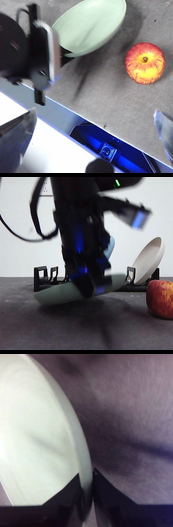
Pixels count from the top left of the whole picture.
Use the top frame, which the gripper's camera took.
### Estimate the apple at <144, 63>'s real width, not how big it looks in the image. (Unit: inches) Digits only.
2.6

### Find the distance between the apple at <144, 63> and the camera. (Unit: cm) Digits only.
28.9

